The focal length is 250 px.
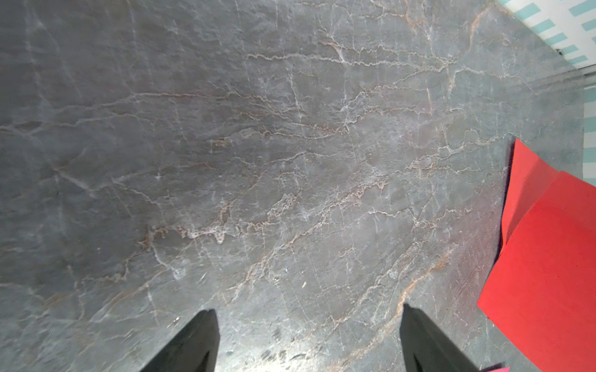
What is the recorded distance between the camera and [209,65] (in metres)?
0.13

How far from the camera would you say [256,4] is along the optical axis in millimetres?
144

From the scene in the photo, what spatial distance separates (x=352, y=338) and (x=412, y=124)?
16.9 cm

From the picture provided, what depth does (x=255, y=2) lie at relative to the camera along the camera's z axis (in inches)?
5.66

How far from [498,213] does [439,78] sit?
0.570 ft

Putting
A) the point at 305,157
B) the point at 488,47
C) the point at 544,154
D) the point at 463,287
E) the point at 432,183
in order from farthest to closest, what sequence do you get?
the point at 544,154 > the point at 488,47 > the point at 463,287 > the point at 432,183 > the point at 305,157

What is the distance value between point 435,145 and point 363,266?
129 mm

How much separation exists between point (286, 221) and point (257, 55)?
9.4 centimetres

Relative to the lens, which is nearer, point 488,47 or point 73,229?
point 73,229

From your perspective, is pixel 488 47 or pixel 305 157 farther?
pixel 488 47

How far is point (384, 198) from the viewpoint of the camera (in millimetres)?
194

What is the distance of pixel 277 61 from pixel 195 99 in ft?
0.18

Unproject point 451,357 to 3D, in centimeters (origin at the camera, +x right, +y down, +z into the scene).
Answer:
(4.3, 4.5, 6.7)

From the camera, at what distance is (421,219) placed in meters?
0.22

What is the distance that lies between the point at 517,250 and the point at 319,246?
10.22 inches

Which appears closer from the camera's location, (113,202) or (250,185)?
(113,202)

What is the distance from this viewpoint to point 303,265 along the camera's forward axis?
15.9cm

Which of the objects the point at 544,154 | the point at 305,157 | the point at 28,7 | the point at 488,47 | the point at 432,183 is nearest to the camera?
the point at 28,7

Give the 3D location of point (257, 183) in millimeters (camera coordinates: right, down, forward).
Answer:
(-23, -2, 145)

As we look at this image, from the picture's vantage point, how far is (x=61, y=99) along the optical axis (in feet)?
0.34

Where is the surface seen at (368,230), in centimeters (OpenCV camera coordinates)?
(5.4, 3.2, 18.6)

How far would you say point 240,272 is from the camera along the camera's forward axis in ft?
0.46

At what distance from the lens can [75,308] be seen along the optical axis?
4.21 inches
